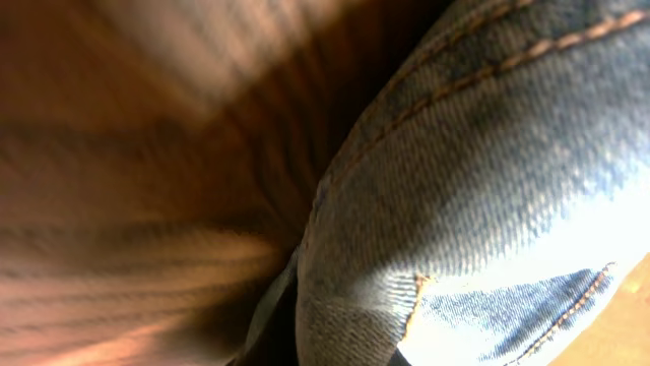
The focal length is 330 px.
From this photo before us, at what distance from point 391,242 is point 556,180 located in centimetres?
3.0

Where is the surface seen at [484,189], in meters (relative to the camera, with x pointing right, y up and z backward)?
(0.028, -0.001, -0.058)

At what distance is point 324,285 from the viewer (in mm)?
69

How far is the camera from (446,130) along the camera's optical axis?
59mm

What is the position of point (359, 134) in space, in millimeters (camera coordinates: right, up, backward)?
(7, 10, -70)

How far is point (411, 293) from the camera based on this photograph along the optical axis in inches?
2.47

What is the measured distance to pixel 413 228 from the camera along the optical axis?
6.0 cm

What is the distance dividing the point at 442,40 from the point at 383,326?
0.055 metres

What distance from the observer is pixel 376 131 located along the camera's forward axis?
0.066m

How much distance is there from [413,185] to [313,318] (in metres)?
0.033

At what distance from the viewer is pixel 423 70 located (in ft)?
0.203

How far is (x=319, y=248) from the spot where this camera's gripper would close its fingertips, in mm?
29

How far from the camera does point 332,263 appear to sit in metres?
0.069

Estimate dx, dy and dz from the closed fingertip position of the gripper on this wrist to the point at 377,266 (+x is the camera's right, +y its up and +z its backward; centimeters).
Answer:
(1.1, 1.8, 3.3)

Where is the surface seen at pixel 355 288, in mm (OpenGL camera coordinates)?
(6, -20, -64)

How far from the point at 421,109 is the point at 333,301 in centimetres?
4.1

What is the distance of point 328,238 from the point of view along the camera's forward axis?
7.2 centimetres

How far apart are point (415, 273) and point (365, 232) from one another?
0.012 m

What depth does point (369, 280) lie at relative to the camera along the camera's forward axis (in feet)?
0.206
